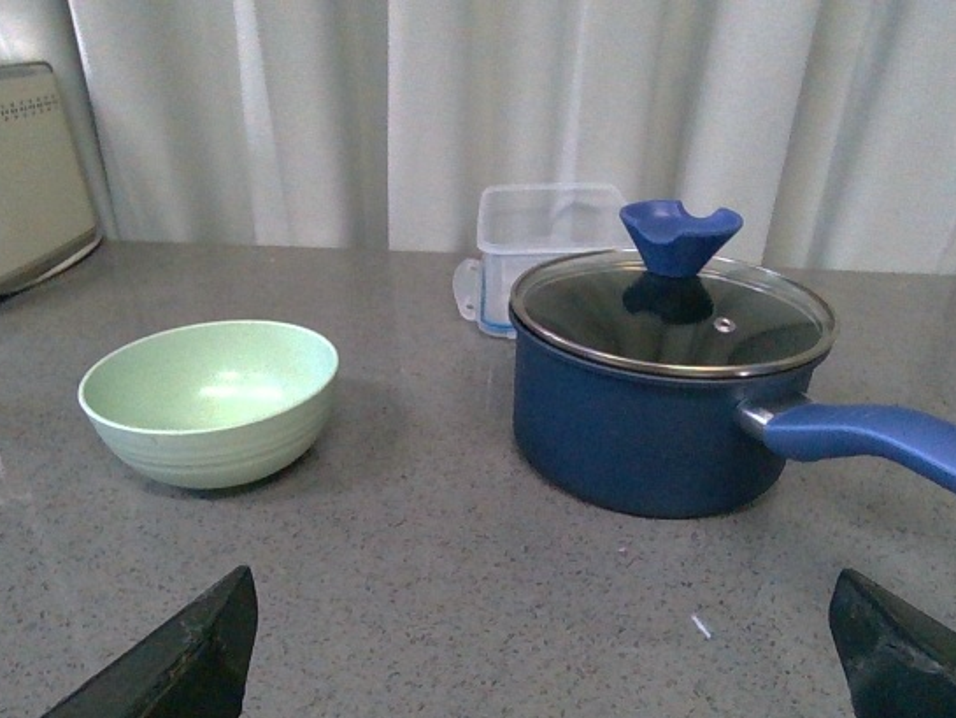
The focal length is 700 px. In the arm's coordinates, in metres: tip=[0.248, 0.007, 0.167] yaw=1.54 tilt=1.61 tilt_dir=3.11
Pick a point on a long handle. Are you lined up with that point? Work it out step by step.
Long handle: pixel (911, 448)
Where the gripper would land if lowered vertically: below the picture
Gap right in the picture: about 0.148 m
Gap up in the picture: about 0.139 m
Picture right, in the arm's axes = (cos(yaw), sin(yaw)) = (cos(1.54), sin(1.54)) = (0.031, 1.000)
Picture up, in the arm's axes = (-sin(yaw), cos(yaw)) = (-1.000, 0.031)
Move = gap right * picture right + gap up * picture up = 0.148 * (0.031, 1.000) + 0.139 * (-1.000, 0.031) = (-0.134, 0.152) m
Goal = tip + move = (0.248, 0.007) + (-0.134, 0.152) = (0.114, 0.159) m
Length of the move = sqrt((-0.134)^2 + 0.152^2) = 0.203 m
Lined up (within 0.02 m)? 0.203 >= 0.02, so no
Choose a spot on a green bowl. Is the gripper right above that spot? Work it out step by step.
Green bowl: pixel (213, 401)
Where the gripper would land if lowered vertically: below the picture
Gap right in the picture: about -0.173 m
Gap up in the picture: about 0.314 m
Picture right, in the arm's axes = (cos(yaw), sin(yaw)) = (cos(1.54), sin(1.54)) = (0.031, 1.000)
Picture up, in the arm's axes = (-sin(yaw), cos(yaw)) = (-1.000, 0.031)
Move = gap right * picture right + gap up * picture up = -0.173 * (0.031, 1.000) + 0.314 * (-1.000, 0.031) = (-0.319, -0.163) m
Goal = tip + move = (0.248, 0.007) + (-0.319, -0.163) = (-0.071, -0.156) m
Length of the move = sqrt((-0.319)^2 + (-0.163)^2) = 0.358 m
Lined up (within 0.02 m)? 0.358 >= 0.02, so no
